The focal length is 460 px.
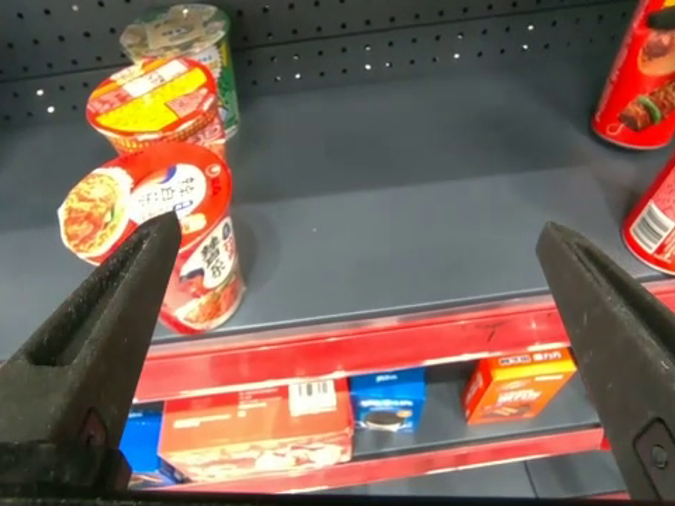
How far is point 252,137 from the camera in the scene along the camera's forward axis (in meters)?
0.464

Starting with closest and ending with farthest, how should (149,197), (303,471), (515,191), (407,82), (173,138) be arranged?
(149,197) → (173,138) → (515,191) → (407,82) → (303,471)

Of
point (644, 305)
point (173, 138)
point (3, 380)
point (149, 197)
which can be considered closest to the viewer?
point (3, 380)

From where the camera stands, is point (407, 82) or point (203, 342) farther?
point (407, 82)

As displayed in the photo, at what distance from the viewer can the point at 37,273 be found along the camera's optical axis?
0.369 m

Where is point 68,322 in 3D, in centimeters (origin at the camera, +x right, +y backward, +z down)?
(-5.1, -8.6, 1.3)

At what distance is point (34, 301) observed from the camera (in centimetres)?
35.1

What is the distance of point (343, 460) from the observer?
0.645 metres

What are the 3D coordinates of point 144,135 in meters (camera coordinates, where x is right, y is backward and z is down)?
(-0.127, -0.301, -0.078)

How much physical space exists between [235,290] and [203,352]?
49 mm

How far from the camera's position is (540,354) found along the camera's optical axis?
56.6 centimetres

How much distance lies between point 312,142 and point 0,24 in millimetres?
309

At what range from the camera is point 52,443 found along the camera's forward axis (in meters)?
0.065

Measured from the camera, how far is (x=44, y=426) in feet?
0.217

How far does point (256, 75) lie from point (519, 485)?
1.053 m

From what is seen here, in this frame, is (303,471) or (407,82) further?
(303,471)

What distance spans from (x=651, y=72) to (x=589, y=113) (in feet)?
0.272

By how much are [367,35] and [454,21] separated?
0.091m

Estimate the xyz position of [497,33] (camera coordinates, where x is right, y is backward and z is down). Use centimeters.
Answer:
(16.9, -49.2, -23.3)

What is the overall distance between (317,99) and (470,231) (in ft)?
0.771

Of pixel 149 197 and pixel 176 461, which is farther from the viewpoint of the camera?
pixel 176 461

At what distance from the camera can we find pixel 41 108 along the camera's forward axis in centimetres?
48.5

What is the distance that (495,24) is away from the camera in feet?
1.592
